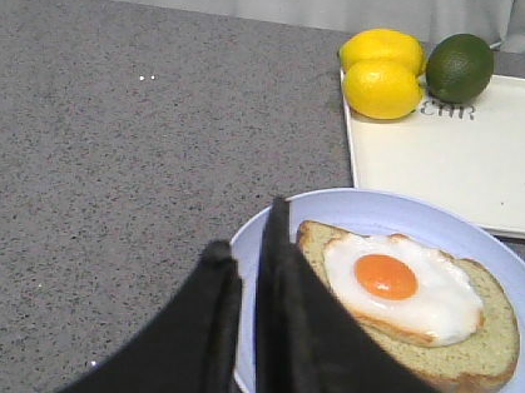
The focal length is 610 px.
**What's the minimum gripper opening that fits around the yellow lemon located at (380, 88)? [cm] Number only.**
7.4

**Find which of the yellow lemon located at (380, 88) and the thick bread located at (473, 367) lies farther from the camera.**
yellow lemon

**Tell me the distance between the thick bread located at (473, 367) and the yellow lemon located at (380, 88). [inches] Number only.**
11.2

